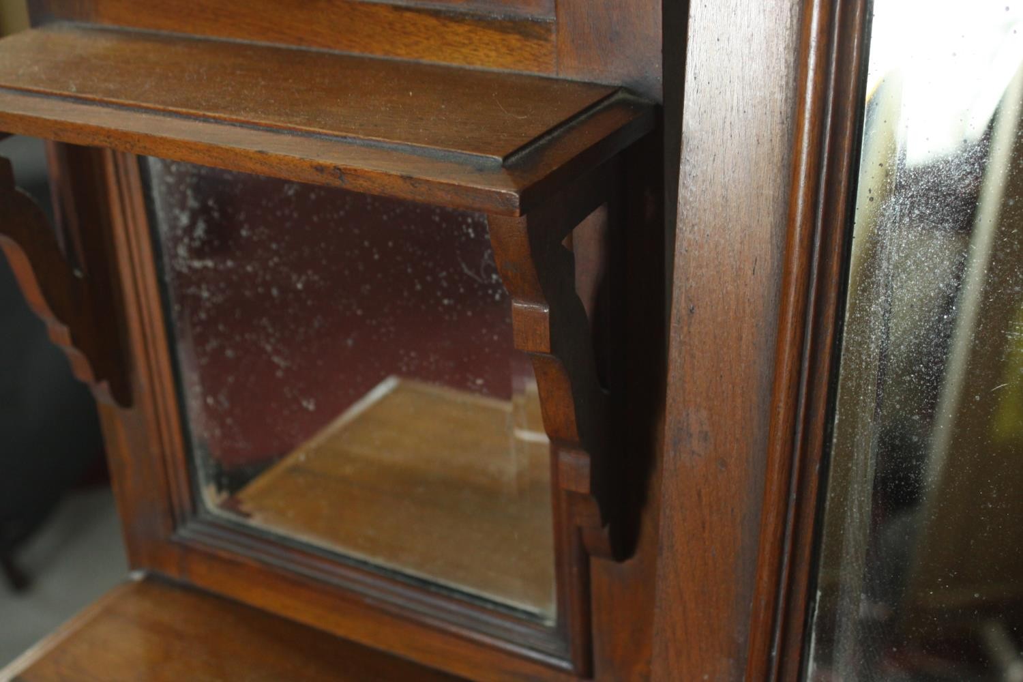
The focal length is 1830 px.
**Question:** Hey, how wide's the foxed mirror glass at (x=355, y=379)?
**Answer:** Something like 21.2 centimeters.

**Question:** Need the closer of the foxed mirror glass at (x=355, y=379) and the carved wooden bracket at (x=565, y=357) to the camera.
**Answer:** The carved wooden bracket is closer to the camera.

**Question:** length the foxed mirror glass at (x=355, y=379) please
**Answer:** I'd guess 34.2 centimeters.

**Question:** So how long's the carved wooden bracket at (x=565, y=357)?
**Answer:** close to 16.7 centimeters

